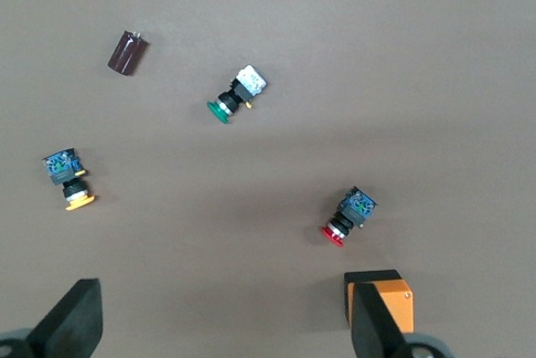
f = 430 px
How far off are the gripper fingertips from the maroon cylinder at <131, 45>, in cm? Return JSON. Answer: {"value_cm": 44.0}
